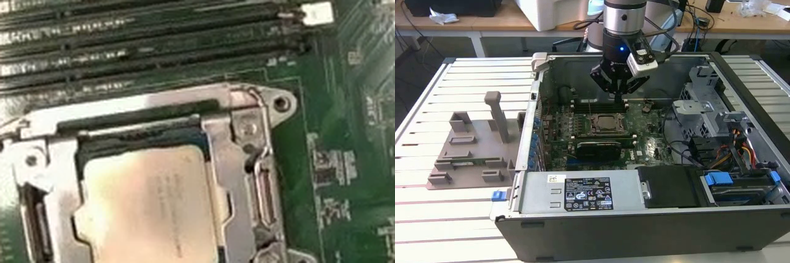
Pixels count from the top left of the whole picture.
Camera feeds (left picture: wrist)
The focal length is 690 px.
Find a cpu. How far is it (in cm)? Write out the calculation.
Position in the image: (150, 208)
Opposite edges: (74, 230), (213, 203)
Apparent span = sqrt((213 - 74)^2 + (230 - 203)^2) = 142 px
Physical span ≈ 4.6 cm
Depth = focal length * physical span / apparent span = 690 * 4.6 / 142 = 22.4 cm
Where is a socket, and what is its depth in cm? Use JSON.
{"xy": [47, 218], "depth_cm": 22.3}
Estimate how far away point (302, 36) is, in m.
0.220
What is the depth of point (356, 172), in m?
0.231
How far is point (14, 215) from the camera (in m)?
0.228
